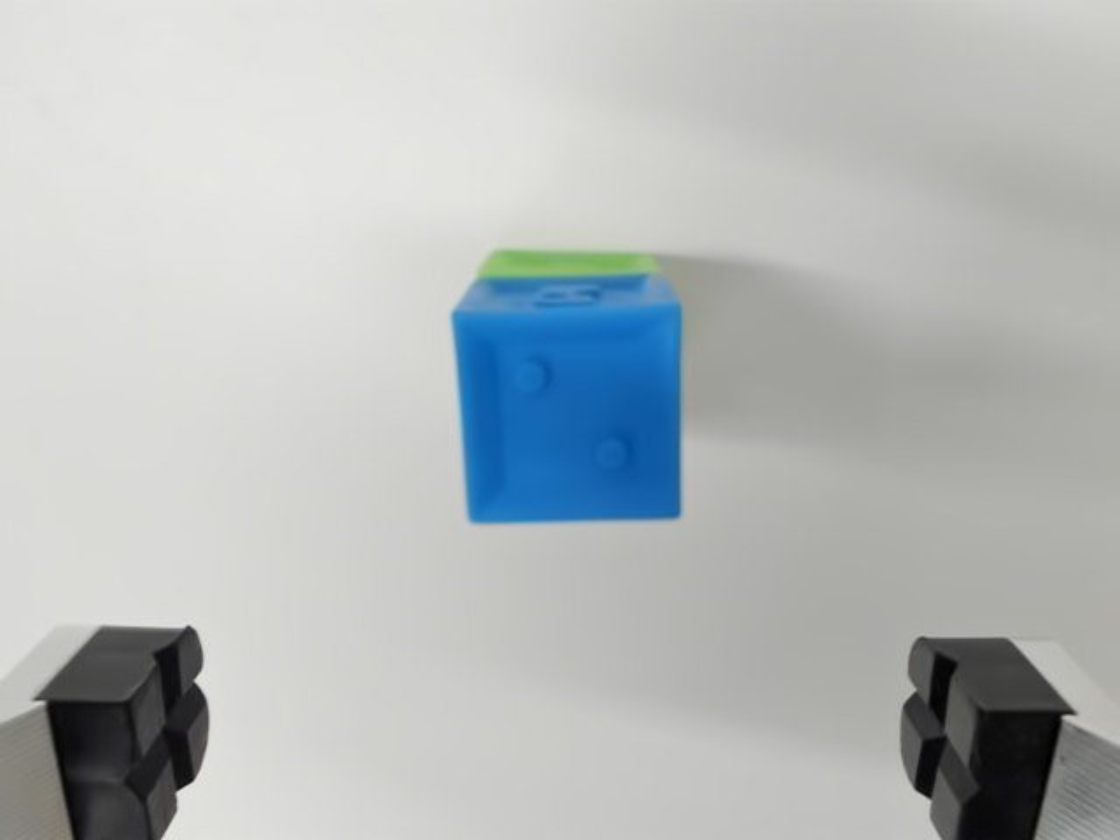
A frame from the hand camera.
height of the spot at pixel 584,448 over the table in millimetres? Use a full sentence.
Relative to the table, the height of the spot at pixel 584,448 is 103 mm.
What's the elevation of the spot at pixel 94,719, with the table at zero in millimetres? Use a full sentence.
Measured up from the table, the spot at pixel 94,719 is at 228 mm.
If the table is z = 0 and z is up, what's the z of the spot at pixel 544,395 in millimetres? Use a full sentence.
Relative to the table, the height of the spot at pixel 544,395 is 103 mm.
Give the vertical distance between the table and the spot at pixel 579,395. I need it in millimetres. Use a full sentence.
Measured up from the table, the spot at pixel 579,395 is at 102 mm.
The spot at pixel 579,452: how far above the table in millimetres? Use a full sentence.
Relative to the table, the height of the spot at pixel 579,452 is 103 mm.
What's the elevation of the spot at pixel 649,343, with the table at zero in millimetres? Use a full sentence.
The spot at pixel 649,343 is 103 mm above the table.
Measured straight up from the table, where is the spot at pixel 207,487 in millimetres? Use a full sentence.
The spot at pixel 207,487 is 0 mm above the table.
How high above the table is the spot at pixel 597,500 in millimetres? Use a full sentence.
The spot at pixel 597,500 is 104 mm above the table.
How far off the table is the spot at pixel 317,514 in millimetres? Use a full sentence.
Measured up from the table, the spot at pixel 317,514 is at 0 mm.
